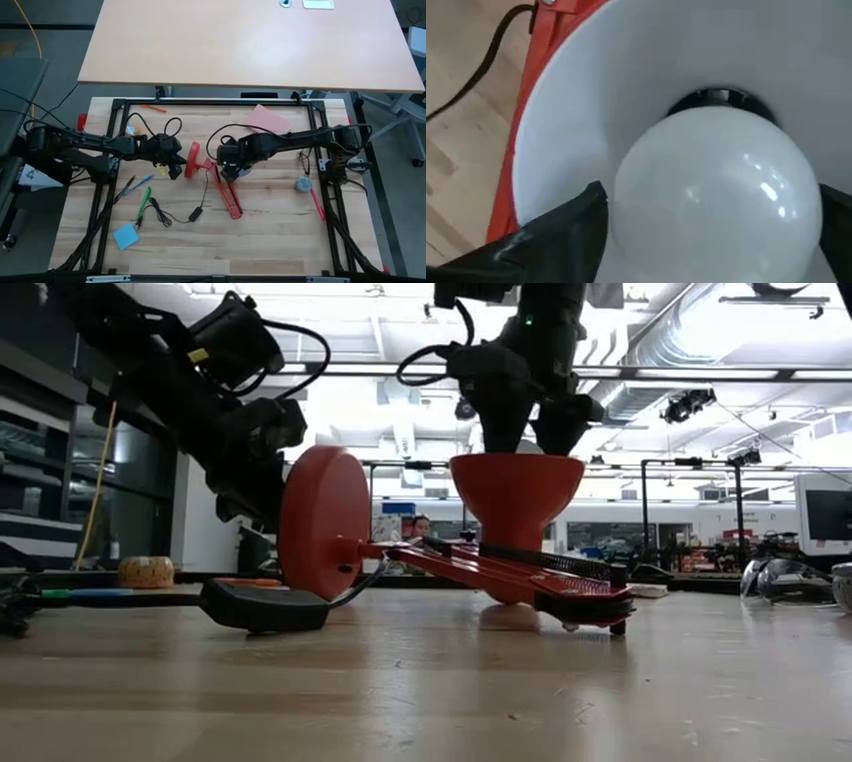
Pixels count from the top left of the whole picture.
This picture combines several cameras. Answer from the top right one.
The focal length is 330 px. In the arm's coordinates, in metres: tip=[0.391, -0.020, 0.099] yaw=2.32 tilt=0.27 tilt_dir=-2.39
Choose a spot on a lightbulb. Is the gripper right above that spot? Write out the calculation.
Lightbulb: pixel (717, 211)
Spot straight below the gripper: (711, 198)
Error right in the picture ≈ -0.001 m
Error up in the picture ≈ 0.004 m
Picture right, in the arm's axes = (cos(yaw), sin(yaw)) = (cos(2.32), sin(2.32)) = (-0.681, 0.732)
Picture up, in the arm's axes = (-sin(yaw), cos(yaw)) = (-0.732, -0.681)
Move = error right · picture right + error up · picture up = -0.001 · (-0.681, 0.732) + 0.004 · (-0.732, -0.681) = (-0.002, -0.003) m
New position = tip + move = (0.391, -0.020) + (-0.002, -0.003) = (0.389, -0.023) m
Distance to move = √((-0.002)² + (-0.003)²) = 0.004 m
Lined up (within 0.02 m)? 0.004 < 0.02, so yes
